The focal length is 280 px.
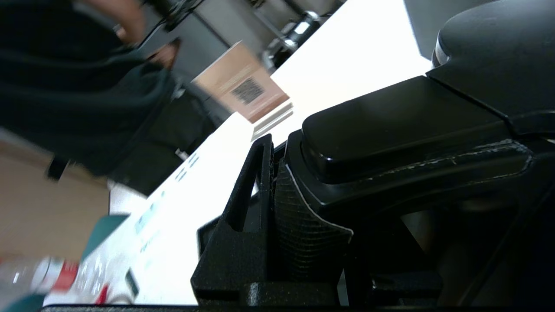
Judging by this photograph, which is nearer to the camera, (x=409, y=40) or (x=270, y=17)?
(x=409, y=40)

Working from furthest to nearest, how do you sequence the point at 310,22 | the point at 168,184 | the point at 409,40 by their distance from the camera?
the point at 310,22 > the point at 168,184 > the point at 409,40

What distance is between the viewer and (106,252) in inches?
27.55

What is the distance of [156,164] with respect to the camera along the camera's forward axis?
796mm

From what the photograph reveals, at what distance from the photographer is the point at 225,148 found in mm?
601

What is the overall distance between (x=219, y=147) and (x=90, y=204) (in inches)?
93.19

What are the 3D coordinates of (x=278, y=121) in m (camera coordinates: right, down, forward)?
(0.002, -0.069, 0.521)

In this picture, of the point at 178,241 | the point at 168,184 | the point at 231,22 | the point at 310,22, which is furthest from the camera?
the point at 231,22

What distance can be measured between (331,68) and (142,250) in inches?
21.55

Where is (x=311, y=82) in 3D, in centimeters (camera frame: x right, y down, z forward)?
(6.3, -14.3, 52.8)

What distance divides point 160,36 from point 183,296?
1.24 m

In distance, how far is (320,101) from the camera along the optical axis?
0.49 m

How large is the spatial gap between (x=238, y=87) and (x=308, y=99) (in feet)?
0.42

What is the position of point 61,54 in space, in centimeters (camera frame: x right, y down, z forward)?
(-47.9, -23.1, 61.9)

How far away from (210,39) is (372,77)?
1.41 metres

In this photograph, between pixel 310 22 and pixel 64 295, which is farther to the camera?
pixel 310 22

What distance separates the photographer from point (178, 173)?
0.66 m

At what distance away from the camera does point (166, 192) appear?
0.65 metres

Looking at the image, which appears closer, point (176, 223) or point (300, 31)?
point (176, 223)

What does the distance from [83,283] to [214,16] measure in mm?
1477

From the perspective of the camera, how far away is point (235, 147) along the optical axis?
0.58 m

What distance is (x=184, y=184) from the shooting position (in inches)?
24.64

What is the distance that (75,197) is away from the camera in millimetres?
2344
